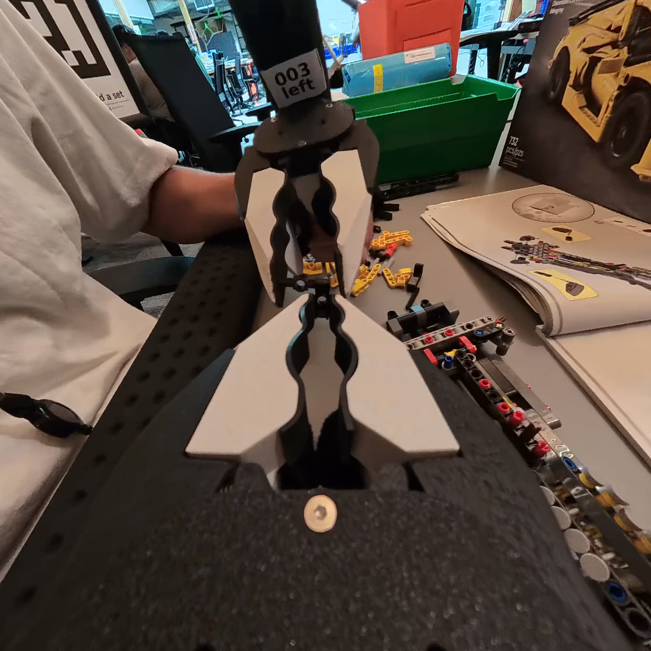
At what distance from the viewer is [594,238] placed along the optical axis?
0.936 ft

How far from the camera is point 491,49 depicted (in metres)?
1.165

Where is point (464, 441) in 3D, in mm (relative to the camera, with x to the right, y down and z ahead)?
(34, 28, 66)

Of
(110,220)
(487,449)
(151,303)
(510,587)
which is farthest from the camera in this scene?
(151,303)

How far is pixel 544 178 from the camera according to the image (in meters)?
0.386

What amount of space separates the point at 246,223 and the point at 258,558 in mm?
165

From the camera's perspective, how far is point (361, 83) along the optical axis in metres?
0.965

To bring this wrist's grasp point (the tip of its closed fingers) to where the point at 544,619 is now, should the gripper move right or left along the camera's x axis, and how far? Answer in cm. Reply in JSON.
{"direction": "right", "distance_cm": 3.2}

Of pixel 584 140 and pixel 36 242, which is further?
pixel 584 140

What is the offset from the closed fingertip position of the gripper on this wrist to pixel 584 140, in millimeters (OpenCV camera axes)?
(311, -207, 176)

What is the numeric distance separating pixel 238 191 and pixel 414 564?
0.658 ft

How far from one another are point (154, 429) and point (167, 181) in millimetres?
369

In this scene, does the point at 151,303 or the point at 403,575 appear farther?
the point at 151,303

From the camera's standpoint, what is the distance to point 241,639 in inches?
1.46

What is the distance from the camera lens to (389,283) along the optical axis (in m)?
0.289

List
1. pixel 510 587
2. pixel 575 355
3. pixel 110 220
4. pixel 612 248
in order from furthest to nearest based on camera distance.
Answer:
pixel 110 220 → pixel 612 248 → pixel 575 355 → pixel 510 587

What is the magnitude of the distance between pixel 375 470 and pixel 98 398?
0.858 feet

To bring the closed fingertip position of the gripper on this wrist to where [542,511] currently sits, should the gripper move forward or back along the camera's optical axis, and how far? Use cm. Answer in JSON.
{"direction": "back", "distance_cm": 9.9}

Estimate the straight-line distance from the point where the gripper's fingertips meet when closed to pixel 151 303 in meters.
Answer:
1.210

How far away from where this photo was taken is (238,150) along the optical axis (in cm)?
110.4

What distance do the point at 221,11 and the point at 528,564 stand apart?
274.60 inches

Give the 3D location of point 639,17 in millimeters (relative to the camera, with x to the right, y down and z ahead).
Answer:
(298, -292, 259)

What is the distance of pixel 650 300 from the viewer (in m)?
0.199

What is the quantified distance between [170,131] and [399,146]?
3.045m

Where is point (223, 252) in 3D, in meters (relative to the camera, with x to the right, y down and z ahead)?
(-0.130, -0.094, 0.350)

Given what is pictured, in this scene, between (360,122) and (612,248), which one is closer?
(360,122)

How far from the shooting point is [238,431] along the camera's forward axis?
6.8cm
